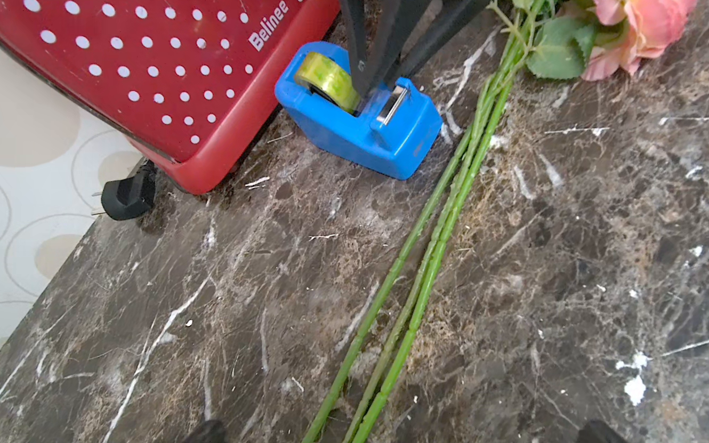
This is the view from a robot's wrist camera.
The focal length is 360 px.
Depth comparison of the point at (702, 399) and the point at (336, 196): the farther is the point at (336, 196).
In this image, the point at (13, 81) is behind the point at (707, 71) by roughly 22 cm.
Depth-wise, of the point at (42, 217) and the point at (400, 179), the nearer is the point at (400, 179).
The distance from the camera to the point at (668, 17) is 16 cm.
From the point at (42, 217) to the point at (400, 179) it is 43 cm.
